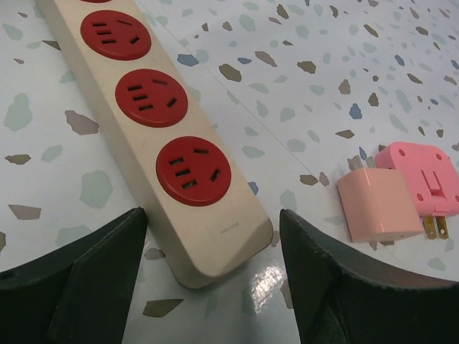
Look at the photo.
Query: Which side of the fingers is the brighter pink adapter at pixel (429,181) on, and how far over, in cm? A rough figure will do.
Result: About 16 cm to the right.
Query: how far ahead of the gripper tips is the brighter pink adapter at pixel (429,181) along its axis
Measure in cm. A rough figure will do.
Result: I'd say 6 cm.
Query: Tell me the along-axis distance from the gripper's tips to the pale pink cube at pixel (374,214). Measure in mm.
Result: 14 mm forward.
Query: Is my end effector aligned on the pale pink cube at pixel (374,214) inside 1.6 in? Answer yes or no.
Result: No
